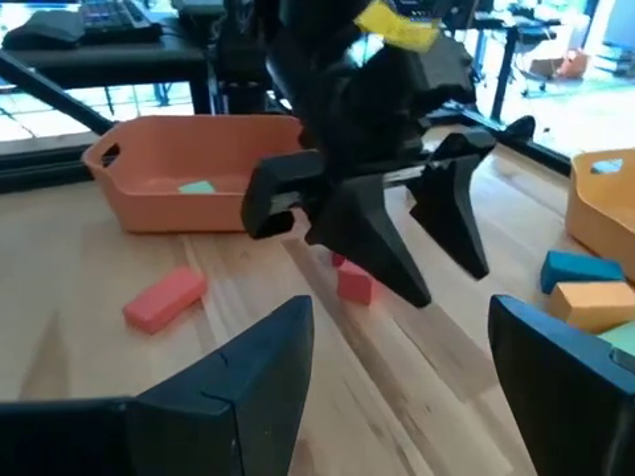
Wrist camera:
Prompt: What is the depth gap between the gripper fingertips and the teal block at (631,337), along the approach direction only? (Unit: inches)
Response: 7.0 in ahead.

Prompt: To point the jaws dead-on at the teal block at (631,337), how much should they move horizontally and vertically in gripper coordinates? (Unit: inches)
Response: To line the gripper up with the teal block at (631,337) in its own frame, it should move 7.4 in to the right and 4.9 in down.

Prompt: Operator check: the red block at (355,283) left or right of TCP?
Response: Left, judging by the image.

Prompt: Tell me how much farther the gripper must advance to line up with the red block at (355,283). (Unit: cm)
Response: Roughly 22.1 cm.

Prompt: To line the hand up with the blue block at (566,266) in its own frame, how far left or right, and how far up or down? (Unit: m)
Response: It's 0.162 m to the right and 0.096 m down in the gripper's frame.

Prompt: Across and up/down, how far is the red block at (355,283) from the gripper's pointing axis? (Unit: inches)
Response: To line the gripper up with the red block at (355,283) in its own frame, it should move 0.8 in to the left and 4.0 in down.

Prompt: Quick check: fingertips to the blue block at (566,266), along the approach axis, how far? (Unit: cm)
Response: 24.2 cm ahead.

